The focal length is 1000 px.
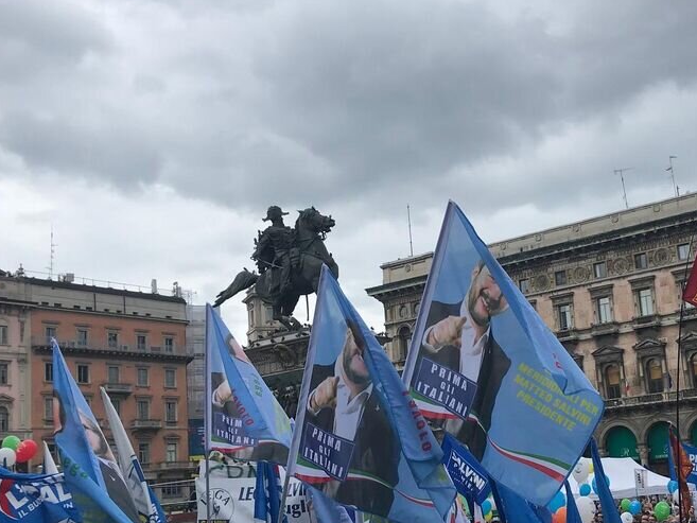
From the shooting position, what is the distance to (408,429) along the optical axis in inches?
256

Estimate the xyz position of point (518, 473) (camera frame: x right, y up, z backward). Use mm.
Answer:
(1089, -1366, -6274)

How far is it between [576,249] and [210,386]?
47029 millimetres

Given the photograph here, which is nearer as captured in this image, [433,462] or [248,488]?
[433,462]

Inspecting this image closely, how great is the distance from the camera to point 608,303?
53711mm

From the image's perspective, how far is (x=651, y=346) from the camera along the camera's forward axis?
51145mm

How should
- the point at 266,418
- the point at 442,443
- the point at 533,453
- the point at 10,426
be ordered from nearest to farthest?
the point at 533,453
the point at 442,443
the point at 266,418
the point at 10,426

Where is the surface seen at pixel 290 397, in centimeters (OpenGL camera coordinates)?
(-111, -262, -1930)

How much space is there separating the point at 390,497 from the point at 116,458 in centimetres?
512

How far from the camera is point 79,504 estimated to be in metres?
8.69

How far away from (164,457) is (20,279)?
15.2 m

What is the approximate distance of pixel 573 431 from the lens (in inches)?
251

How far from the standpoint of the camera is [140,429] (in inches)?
2707

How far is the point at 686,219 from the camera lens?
4983 centimetres

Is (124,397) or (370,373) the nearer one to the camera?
(370,373)

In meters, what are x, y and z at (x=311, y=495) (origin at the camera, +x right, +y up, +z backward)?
(-0.34, -2.19, -9.27)

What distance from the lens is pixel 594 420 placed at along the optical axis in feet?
20.6

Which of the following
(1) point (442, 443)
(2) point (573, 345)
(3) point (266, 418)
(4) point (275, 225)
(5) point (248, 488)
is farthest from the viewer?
(2) point (573, 345)

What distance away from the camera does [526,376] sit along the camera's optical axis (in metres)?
6.65

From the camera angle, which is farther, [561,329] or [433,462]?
[561,329]

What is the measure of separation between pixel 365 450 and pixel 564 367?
1.49 meters

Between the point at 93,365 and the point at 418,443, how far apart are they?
212 feet

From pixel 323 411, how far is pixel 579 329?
4968 centimetres
